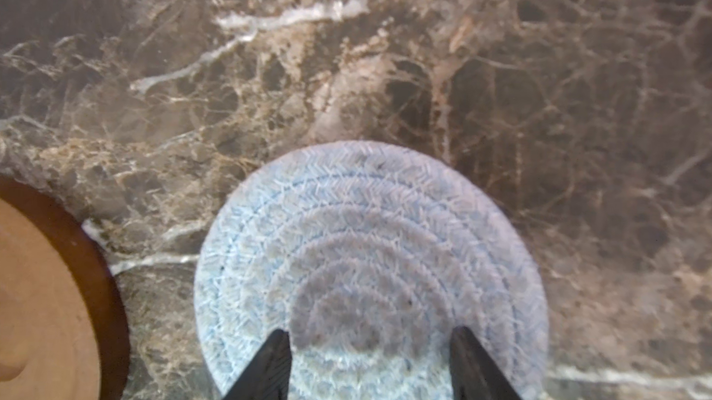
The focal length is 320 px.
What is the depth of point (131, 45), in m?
0.11
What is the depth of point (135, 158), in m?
0.11
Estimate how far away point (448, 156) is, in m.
0.09
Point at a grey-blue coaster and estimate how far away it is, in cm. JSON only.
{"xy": [370, 262], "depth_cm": 9.5}
